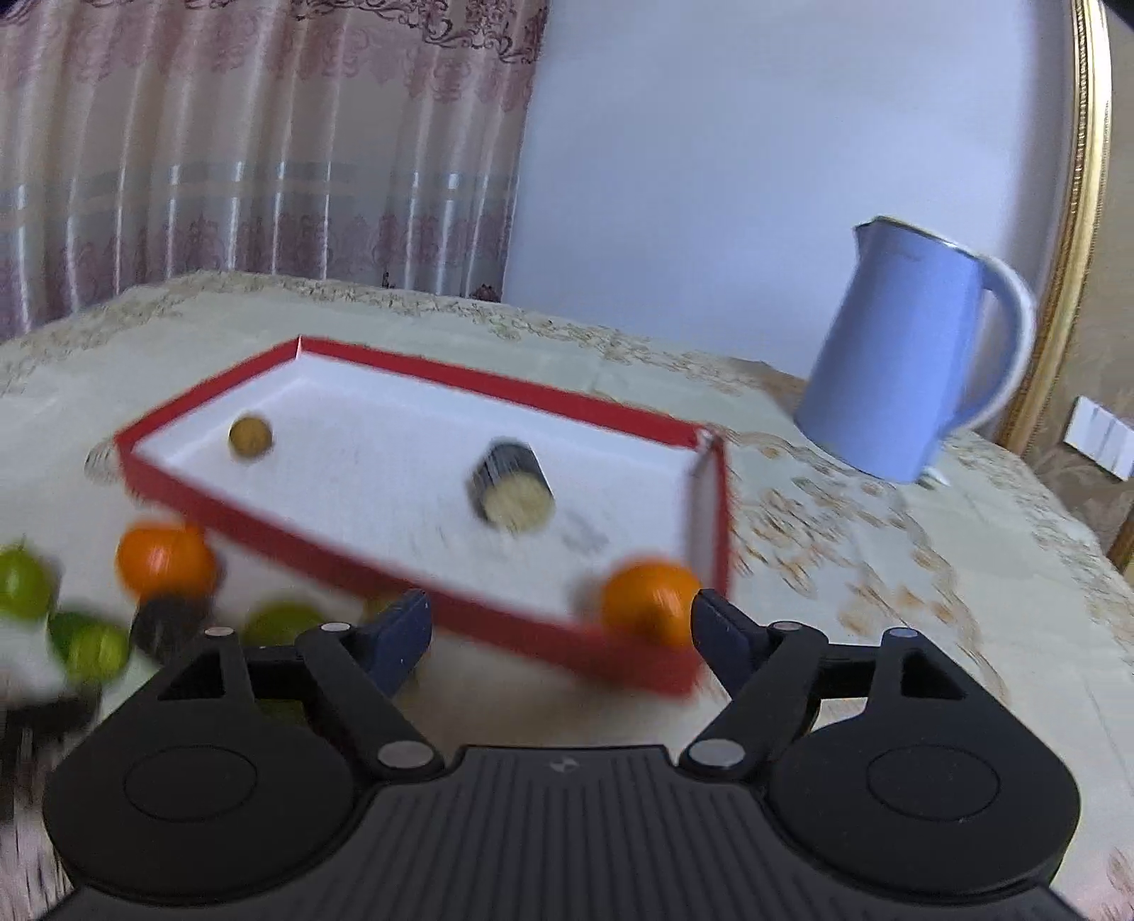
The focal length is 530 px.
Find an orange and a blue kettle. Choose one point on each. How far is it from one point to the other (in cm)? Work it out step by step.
Orange: at (647, 596), depth ~ 19.1 cm
Blue kettle: at (884, 391), depth ~ 40.7 cm
Gap across the image ~ 28.0 cm
Depth gap = 40.7 - 19.1 = 21.6 cm
Straight-line distance = sqrt(gap across the image**2 + depth gap**2) = sqrt(28.0**2 + 21.6**2) = 35.4 cm
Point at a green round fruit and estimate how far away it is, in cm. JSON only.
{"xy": [277, 621], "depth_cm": 15.8}
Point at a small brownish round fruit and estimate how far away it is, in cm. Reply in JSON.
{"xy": [249, 436], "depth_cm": 26.4}
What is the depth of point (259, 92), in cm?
65.1
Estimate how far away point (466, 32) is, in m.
0.914
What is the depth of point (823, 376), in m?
0.460
